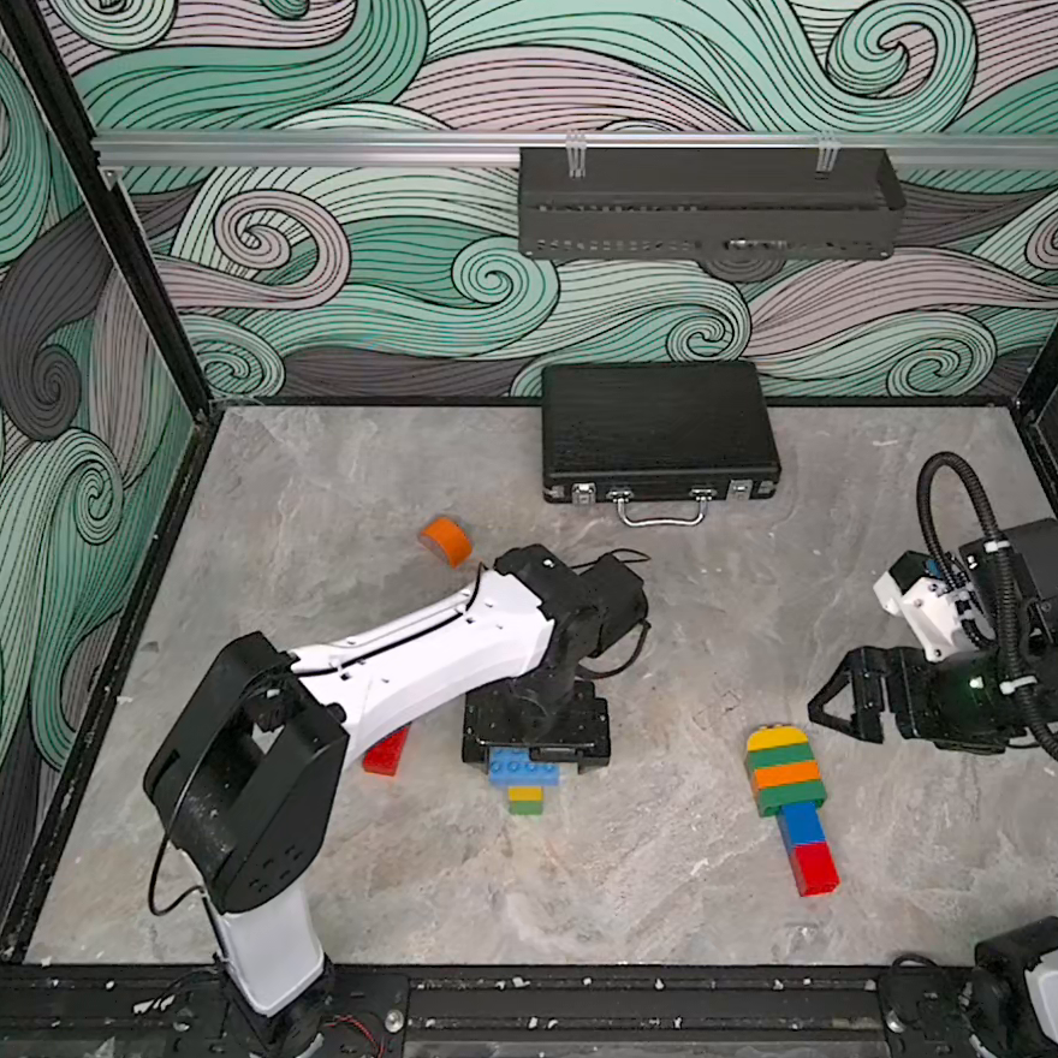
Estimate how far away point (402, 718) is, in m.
0.522
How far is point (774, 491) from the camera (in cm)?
111.6
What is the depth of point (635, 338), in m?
1.206
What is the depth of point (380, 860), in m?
0.841
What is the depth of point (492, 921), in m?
0.806
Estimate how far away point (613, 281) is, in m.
1.134
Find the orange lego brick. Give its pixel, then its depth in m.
(766, 777), 0.873 m
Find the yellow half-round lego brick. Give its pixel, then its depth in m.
(768, 735), 0.888 m
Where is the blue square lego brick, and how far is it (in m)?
(802, 826), 0.842 m
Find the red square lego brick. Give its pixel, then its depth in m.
(815, 872), 0.813 m
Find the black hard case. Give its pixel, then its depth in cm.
(659, 438), 122.7 cm
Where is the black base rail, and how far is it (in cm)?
(808, 1017), 76.4 cm
